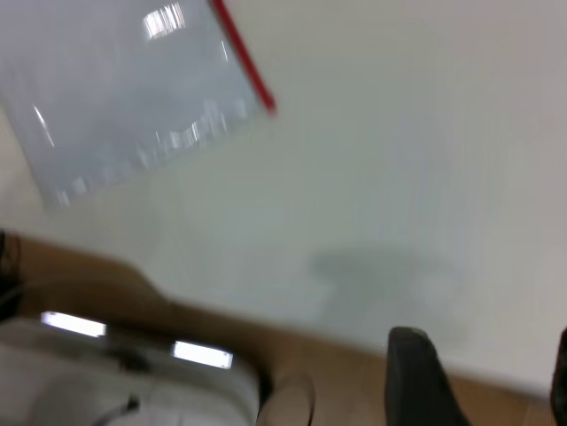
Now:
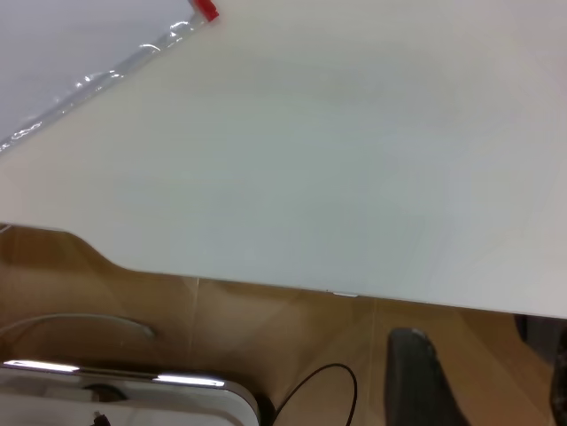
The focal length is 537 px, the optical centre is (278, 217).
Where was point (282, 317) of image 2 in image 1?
hidden
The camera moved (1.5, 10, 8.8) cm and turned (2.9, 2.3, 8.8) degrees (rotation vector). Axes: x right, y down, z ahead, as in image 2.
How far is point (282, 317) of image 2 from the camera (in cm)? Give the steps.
Match in image 1: hidden, so can't triangulate
Estimated depth ≈ 114.4 cm
